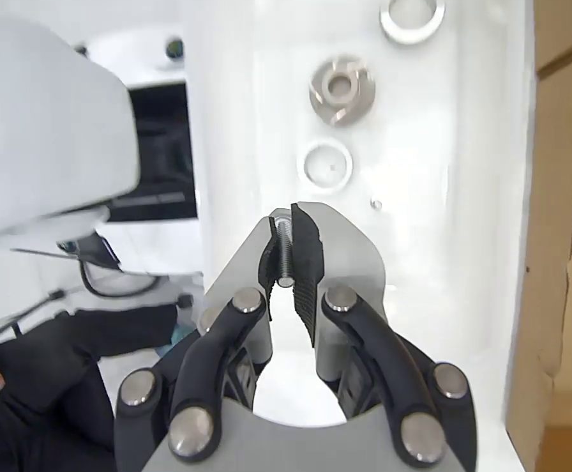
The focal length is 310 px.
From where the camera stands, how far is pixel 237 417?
0.063 metres

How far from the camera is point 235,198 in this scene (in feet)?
1.022

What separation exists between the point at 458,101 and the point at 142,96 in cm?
67.3

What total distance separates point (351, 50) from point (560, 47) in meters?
0.151

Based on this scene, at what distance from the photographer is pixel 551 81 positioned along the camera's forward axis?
0.601 feet

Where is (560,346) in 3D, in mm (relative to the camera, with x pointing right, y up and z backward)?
(186, -77, -189)

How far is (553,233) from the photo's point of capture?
0.195 m

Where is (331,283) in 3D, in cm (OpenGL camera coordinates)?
(1.3, -1.5, -9.4)

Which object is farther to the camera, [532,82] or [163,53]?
[163,53]

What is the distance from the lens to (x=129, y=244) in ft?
2.566

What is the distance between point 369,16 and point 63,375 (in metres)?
1.017

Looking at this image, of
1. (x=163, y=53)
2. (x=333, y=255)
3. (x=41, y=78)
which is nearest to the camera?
(x=333, y=255)

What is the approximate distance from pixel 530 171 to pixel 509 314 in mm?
126

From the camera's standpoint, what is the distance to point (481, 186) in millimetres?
239

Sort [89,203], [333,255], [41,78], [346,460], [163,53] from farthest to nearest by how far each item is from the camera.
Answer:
[163,53], [89,203], [41,78], [333,255], [346,460]

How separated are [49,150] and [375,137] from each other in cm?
27.8

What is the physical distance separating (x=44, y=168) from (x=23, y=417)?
909 millimetres

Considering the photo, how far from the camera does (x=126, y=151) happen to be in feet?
1.171

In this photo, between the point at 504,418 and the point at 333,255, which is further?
the point at 504,418

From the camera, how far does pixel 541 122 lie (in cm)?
20.1

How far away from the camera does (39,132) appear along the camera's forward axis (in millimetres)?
257

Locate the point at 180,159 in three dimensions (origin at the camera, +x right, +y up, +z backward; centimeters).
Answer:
(-25.3, 17.9, -72.6)

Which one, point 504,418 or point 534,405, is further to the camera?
point 504,418
